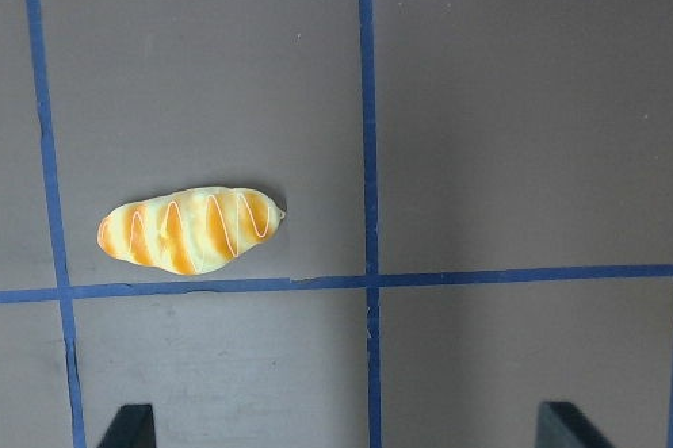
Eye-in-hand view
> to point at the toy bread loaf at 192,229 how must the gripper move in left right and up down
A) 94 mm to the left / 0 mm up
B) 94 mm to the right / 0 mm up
A
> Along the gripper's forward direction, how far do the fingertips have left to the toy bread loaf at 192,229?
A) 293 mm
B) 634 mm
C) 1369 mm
A
